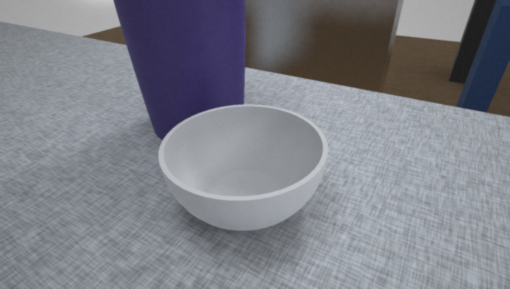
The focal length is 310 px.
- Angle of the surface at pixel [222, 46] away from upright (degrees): 2 degrees
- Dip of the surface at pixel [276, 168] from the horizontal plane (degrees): 44 degrees
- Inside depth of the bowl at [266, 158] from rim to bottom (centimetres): 6.0 cm
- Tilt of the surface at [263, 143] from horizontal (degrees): 59 degrees
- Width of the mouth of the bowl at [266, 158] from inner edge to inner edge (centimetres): 13.0 cm
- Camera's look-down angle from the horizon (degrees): 34 degrees
